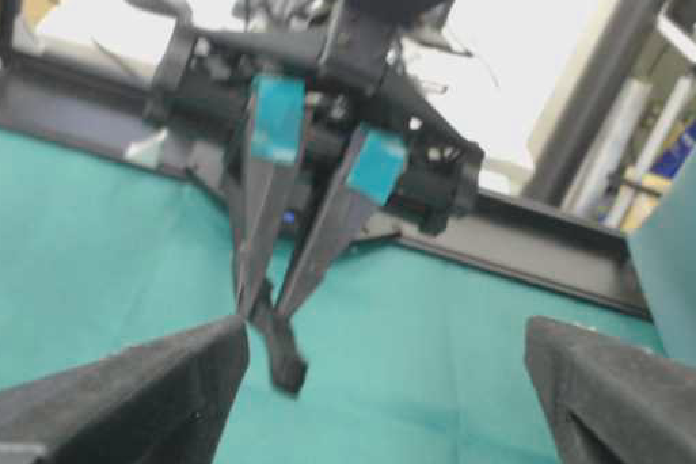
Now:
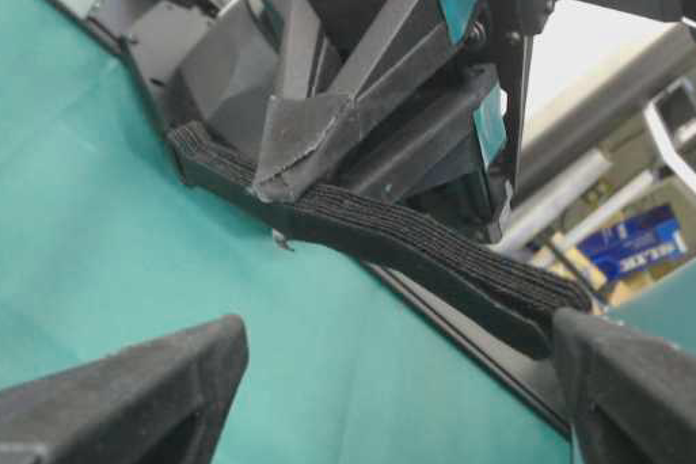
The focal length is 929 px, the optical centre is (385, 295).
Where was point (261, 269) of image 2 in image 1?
[349, 284]
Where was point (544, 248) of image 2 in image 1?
[622, 187]
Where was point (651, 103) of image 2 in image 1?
[661, 15]
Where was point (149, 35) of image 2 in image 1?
[203, 159]
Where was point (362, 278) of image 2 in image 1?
[433, 263]
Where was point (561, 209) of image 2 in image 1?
[624, 145]
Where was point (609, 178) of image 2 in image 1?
[657, 98]
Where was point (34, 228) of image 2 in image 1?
[181, 315]
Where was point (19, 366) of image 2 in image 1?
hidden
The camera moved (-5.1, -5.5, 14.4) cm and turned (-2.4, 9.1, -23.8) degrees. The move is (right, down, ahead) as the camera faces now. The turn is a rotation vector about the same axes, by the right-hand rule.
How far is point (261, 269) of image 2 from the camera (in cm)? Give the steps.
Same point in image 1: (349, 284)
Lens distortion: small
Corrected for the turn = (349, 284) rotated by (2.4, -9.1, 23.8) degrees = (219, 201)
Shift in y = 201 - 269 = -68 px
Pixels from centre = 201 - 295 = -94 px
Depth = (focal length * move down - pixels from centre * move ahead) / shift = (929 * (-5.5) - (-94) * 14.4) / (-68) = (-5109.5 - (-1353.6)) / (-68) = -3755.9 / (-68) = 55.2 cm
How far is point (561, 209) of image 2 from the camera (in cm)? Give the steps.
Same point in image 1: (624, 145)
Lens distortion: small
Corrected for the turn = (624, 145) rotated by (2.4, -9.1, 23.8) degrees = (523, 188)
Shift in x = 523 - 561 = -38 px
Pixels from centre = 523 - 385 = 138 px
Depth = (focal length * move right - pixels from centre * move ahead) / shift = (929 * (-5.1) - 138 * 14.4) / (-38) = (-4737.9 - 1987.2) / (-38) = -6725.1 / (-38) = 177.0 cm
